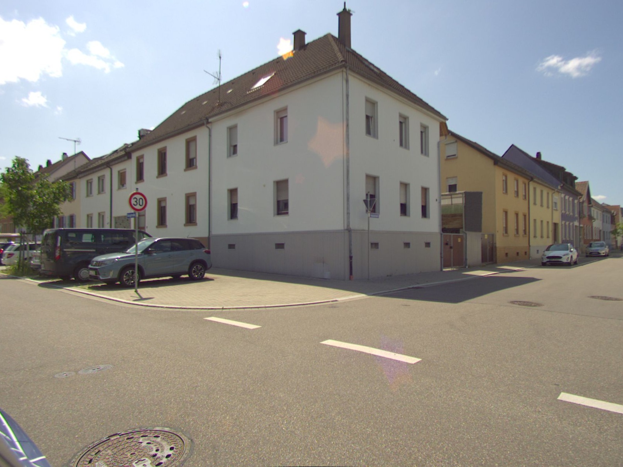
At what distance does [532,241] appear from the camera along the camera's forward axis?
33.6m

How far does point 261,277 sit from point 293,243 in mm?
1895

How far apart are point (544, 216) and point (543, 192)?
2.23m

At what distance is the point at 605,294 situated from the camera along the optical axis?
11.7 metres

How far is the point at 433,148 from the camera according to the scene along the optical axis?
64.9ft

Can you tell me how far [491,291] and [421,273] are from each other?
6193 mm

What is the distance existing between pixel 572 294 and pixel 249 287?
982 centimetres

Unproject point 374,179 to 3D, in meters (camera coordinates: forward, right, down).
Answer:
(16.10, 2.61, -2.18)

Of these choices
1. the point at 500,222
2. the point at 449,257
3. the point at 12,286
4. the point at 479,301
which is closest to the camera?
the point at 479,301

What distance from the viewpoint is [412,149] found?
59.7ft

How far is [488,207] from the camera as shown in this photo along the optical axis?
88.9 feet

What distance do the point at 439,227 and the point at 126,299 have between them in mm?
15135

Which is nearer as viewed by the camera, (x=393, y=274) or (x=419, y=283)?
(x=419, y=283)

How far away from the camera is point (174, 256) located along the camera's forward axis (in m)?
13.9

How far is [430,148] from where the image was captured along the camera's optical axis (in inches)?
767

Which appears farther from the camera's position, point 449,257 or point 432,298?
point 449,257

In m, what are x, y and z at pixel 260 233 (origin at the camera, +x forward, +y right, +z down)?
(17.55, -2.28, 0.01)

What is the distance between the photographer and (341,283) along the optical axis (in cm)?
1388

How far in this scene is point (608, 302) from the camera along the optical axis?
389 inches

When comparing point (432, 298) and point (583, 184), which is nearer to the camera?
point (432, 298)

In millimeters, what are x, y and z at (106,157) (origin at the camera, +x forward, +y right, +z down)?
(34609, -18221, -6569)

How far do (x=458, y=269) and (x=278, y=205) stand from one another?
11519 mm

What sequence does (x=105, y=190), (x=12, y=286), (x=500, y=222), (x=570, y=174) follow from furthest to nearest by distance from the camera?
(x=570, y=174) > (x=105, y=190) > (x=500, y=222) > (x=12, y=286)
